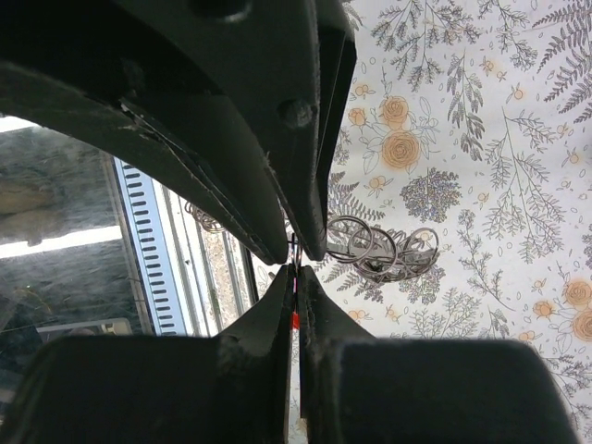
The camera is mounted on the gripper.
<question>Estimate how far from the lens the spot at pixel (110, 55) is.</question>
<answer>63 millimeters</answer>
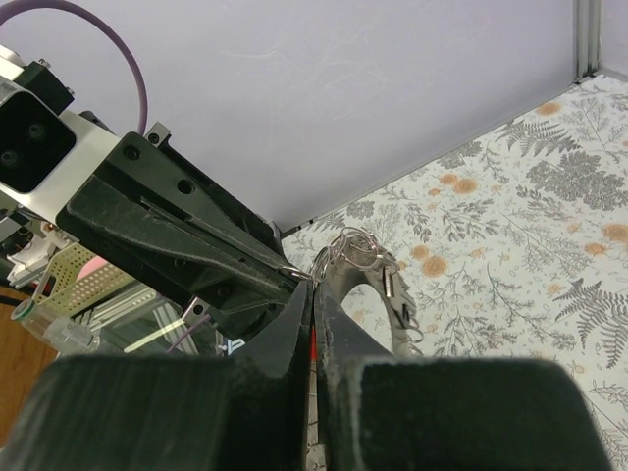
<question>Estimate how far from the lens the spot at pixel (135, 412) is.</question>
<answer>31 millimeters</answer>
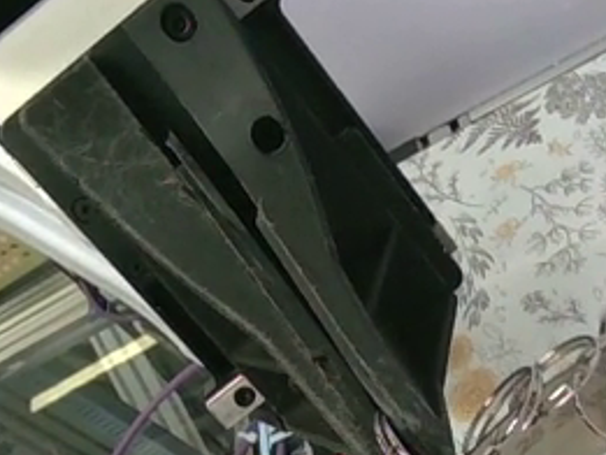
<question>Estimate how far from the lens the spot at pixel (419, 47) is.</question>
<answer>787 millimeters</answer>
